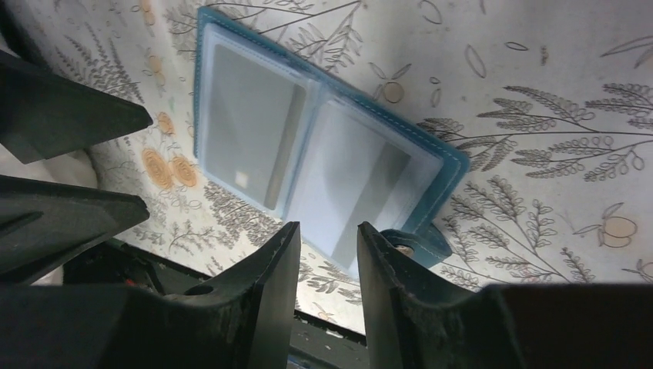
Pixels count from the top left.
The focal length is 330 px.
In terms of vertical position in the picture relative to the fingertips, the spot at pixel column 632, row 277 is further down.
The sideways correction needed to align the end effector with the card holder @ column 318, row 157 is 0.5 centimetres left.
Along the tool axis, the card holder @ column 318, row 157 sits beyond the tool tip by 3.8 centimetres.
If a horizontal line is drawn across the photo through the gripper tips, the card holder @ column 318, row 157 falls above it.
